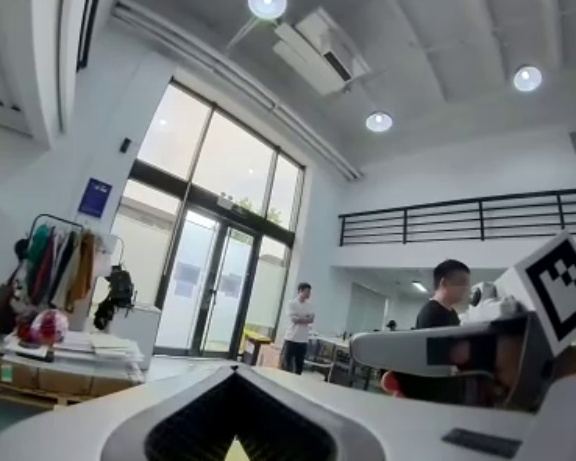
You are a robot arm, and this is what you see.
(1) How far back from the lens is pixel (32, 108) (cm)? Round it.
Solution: The depth is 125 centimeters.
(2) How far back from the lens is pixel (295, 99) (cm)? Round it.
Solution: The depth is 494 centimeters.
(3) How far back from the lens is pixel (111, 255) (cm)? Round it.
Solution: The depth is 217 centimeters.
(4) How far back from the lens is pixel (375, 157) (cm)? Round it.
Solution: The depth is 621 centimeters.
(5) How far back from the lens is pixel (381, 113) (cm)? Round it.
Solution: The depth is 452 centimeters.
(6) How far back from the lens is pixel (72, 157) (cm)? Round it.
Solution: The depth is 207 centimeters.
